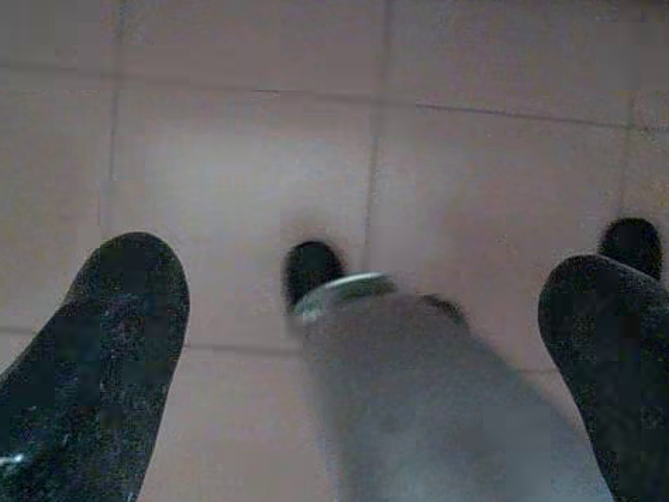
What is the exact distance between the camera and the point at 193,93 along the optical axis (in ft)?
2.032

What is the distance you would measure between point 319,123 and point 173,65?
0.169 meters

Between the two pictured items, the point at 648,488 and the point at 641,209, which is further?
the point at 641,209

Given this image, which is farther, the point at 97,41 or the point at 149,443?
the point at 97,41

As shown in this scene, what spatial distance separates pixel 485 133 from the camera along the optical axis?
2.091ft

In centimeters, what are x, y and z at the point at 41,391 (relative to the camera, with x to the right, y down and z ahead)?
(-3.1, 1.5, 6.1)

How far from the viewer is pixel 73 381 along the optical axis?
63 millimetres

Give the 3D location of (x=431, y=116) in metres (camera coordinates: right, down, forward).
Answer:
(0.108, -0.150, 0.633)

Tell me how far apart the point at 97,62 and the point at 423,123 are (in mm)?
362

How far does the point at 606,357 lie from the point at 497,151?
59.1 cm

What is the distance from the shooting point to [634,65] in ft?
2.086

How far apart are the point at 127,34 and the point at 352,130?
26.5 cm

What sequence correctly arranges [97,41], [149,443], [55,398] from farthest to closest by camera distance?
[97,41], [149,443], [55,398]

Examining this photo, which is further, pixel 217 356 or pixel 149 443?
pixel 217 356

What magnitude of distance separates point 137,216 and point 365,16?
334 mm

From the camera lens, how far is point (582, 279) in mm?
95

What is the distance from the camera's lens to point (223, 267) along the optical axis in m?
0.639

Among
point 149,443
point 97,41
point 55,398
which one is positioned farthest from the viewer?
point 97,41

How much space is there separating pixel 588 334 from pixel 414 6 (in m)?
0.604

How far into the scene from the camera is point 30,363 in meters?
0.064

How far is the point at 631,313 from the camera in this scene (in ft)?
0.265

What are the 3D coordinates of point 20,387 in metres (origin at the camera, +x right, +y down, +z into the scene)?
(-0.034, 0.015, 0.061)

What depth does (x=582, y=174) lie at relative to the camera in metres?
0.646
